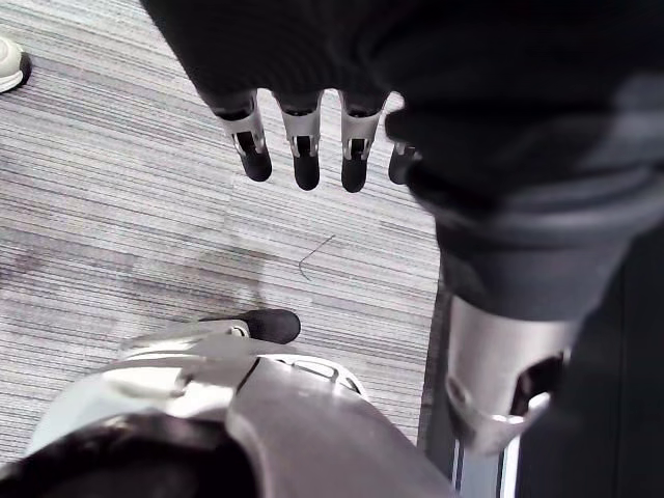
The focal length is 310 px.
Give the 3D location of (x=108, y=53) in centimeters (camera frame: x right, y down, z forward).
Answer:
(-42.2, -37.1, 56.7)

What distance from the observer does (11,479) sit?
10.6cm

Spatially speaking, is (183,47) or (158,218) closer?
(183,47)

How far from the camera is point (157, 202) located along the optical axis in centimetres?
54.7

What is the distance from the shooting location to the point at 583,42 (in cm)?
4.2

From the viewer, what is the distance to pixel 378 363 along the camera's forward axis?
0.60 metres

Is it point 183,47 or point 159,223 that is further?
point 159,223

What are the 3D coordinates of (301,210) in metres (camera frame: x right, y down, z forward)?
(-0.077, -0.094, 0.613)

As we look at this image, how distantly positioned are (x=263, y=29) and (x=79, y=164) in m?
0.63

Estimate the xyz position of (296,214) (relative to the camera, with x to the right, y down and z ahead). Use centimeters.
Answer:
(-8.7, -8.5, 60.9)

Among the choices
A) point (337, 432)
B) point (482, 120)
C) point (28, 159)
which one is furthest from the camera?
point (28, 159)

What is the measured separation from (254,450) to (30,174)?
0.65 metres

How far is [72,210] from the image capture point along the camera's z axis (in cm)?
51.2

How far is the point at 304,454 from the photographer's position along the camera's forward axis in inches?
3.89

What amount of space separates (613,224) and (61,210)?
26.69 inches

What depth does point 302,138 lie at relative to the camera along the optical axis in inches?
6.29

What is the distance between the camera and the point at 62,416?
5.66 inches

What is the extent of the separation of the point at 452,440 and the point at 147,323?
1.723 feet

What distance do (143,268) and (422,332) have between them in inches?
20.56

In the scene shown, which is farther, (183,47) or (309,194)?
(309,194)

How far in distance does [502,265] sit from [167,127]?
0.66 meters

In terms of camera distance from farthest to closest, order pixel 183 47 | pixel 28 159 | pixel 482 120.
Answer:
pixel 28 159 > pixel 183 47 > pixel 482 120

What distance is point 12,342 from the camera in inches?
18.33
